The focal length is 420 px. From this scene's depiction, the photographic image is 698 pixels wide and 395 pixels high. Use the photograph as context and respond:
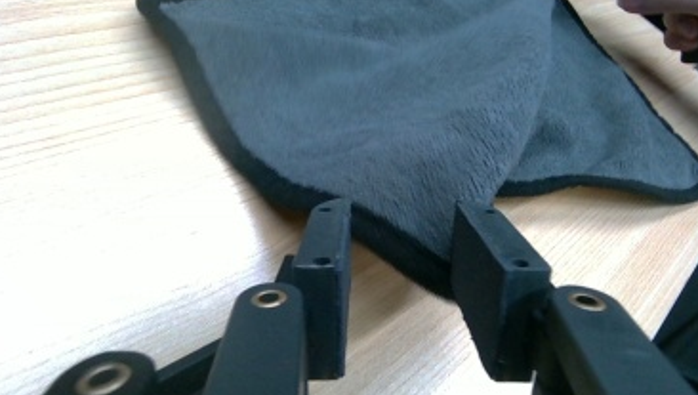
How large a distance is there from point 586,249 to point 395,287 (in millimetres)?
120

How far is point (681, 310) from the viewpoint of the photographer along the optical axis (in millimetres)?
280

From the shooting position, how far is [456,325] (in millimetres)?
164

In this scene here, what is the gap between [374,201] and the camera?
145 mm

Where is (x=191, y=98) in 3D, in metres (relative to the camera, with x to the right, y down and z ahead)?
(-0.070, -0.044, 0.188)

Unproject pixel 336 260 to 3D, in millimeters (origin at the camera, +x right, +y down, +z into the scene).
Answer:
(-2, 12, 79)

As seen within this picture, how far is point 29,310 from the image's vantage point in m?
0.123

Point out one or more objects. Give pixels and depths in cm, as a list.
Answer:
- cloth (388, 103): 20.8 cm

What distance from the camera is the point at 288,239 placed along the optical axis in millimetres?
163

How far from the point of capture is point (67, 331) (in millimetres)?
123

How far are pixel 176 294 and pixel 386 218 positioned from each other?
7.4 cm

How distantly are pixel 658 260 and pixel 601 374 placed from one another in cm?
23.2

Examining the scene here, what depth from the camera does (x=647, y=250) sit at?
9.13 inches

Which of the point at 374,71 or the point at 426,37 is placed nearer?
the point at 374,71

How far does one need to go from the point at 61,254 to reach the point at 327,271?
0.345ft

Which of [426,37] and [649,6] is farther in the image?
[649,6]

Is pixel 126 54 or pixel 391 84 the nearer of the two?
pixel 126 54

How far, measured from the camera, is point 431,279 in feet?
0.409
